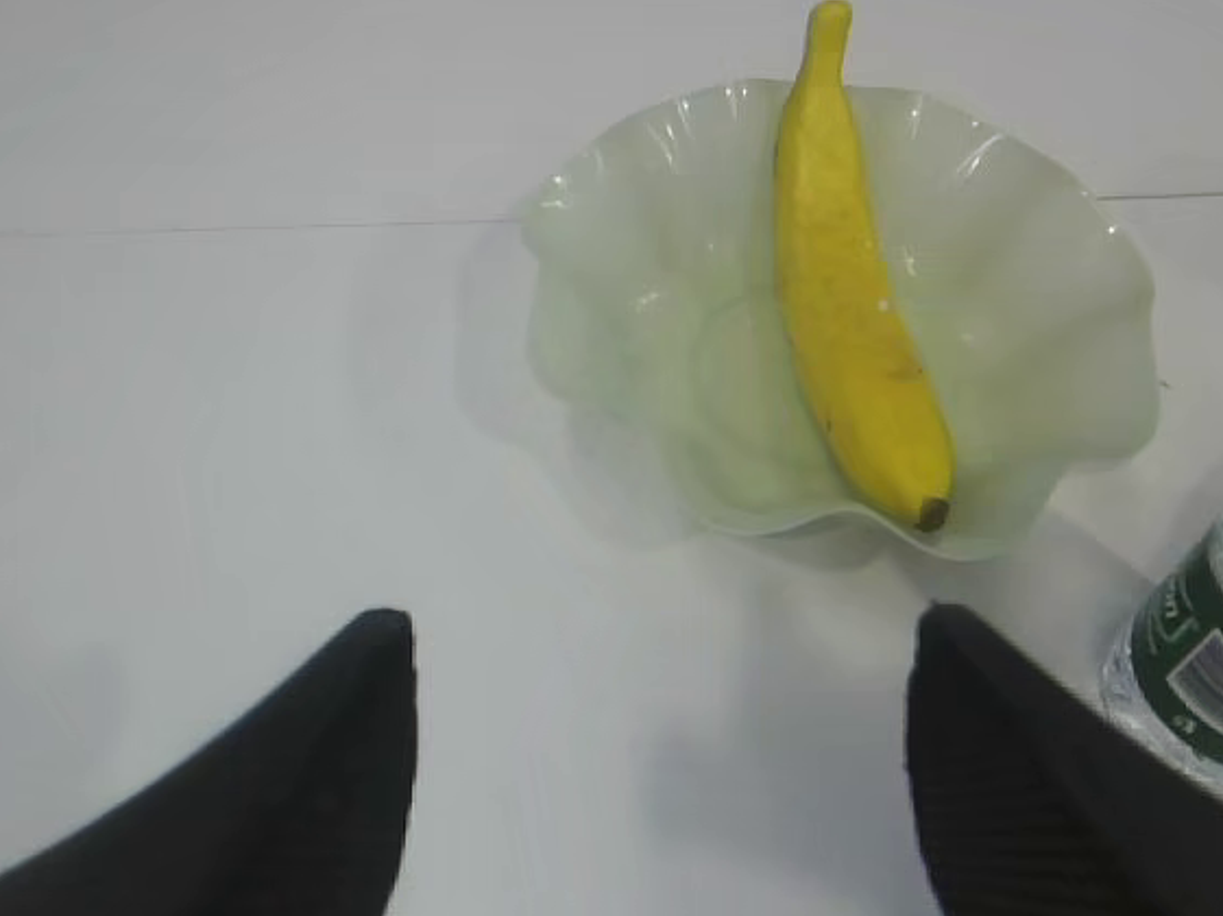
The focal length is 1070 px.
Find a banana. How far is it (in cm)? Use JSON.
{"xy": [851, 284], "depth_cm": 39.2}
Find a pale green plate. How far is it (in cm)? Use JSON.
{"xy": [644, 330], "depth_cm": 41.3}
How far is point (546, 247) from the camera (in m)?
0.38
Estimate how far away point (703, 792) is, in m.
0.31
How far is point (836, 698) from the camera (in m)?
0.33
